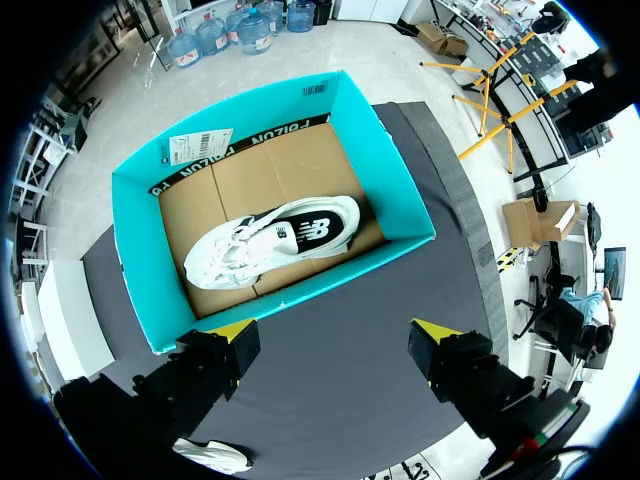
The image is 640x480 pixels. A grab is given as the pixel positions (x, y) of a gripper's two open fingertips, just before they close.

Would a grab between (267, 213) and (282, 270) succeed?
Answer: Yes

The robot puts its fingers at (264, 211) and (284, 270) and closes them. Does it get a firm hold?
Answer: Yes

